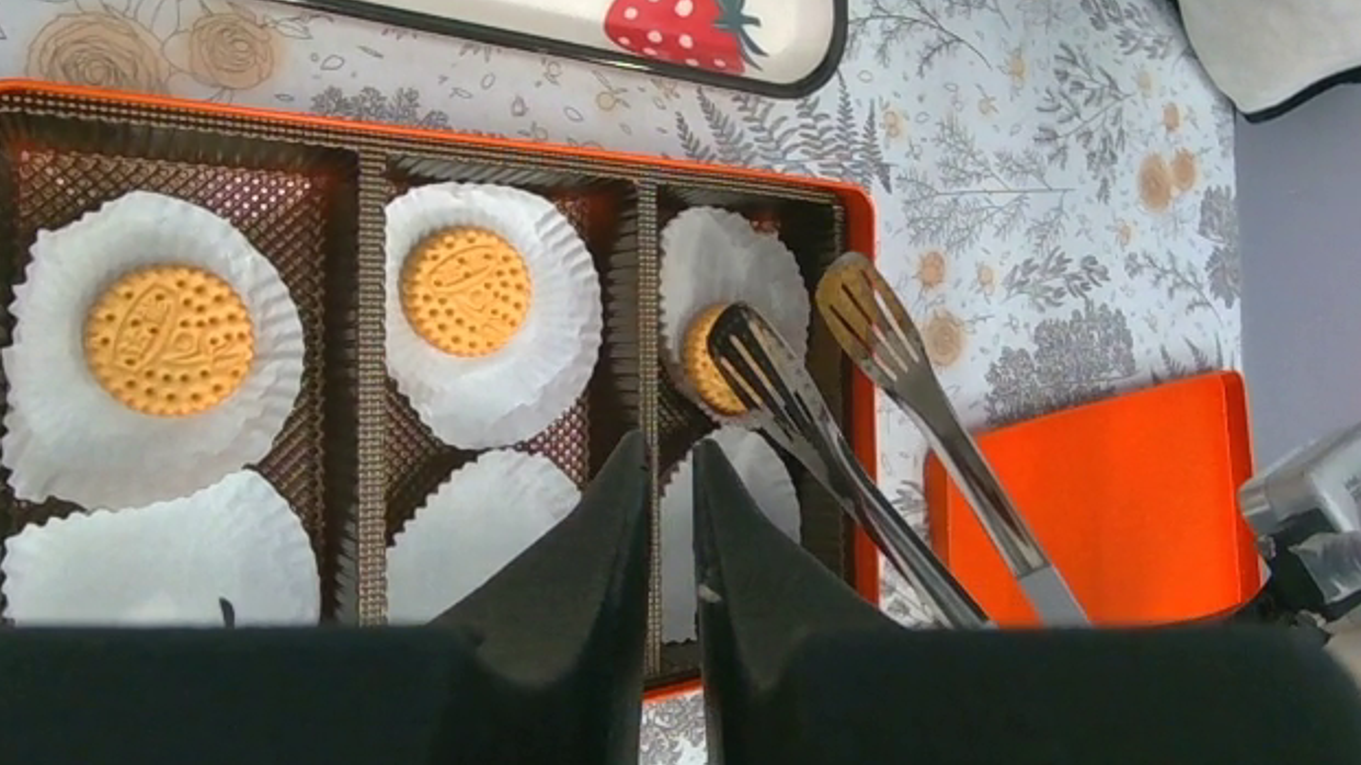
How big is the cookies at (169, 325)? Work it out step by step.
Actual size ~ 4.7 cm
Opposite edges: (169, 266), (169, 415)
Size in the image = 415 - 266 = 149 px
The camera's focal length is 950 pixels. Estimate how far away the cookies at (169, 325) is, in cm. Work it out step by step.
Depth = focal length * actual size / size in the image = 950 * 4.7 / 149 = 30.0 cm
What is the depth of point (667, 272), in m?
0.388
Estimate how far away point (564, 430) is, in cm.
37.1
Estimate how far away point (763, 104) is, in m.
0.452
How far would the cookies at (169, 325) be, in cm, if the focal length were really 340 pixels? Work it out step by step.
Depth = focal length * actual size / size in the image = 340 * 4.7 / 149 = 10.7 cm
